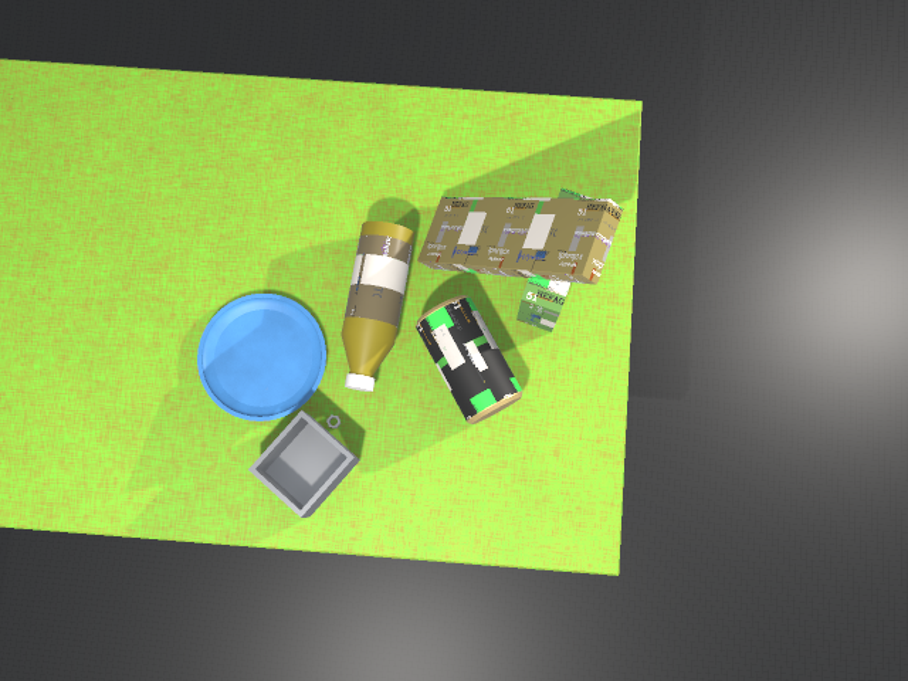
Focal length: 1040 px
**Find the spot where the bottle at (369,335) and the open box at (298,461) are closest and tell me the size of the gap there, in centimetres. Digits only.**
5

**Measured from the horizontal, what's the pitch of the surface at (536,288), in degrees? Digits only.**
0

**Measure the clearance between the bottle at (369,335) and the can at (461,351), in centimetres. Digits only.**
2

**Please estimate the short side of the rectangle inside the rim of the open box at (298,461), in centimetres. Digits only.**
6

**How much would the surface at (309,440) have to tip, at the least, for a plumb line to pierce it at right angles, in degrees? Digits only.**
0

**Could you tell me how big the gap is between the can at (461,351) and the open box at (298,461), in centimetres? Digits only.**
12

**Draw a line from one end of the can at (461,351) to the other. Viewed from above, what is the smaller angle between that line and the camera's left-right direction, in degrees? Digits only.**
62

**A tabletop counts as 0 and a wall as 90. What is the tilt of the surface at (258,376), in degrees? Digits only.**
0

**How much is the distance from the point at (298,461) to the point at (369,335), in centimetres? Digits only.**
16

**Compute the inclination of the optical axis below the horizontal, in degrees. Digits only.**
80

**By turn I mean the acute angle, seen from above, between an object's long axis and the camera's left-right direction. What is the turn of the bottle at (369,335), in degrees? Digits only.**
80

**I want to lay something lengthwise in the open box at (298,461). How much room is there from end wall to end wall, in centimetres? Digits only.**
7

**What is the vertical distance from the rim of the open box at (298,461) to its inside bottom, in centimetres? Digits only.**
5

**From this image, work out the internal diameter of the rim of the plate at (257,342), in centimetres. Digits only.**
13

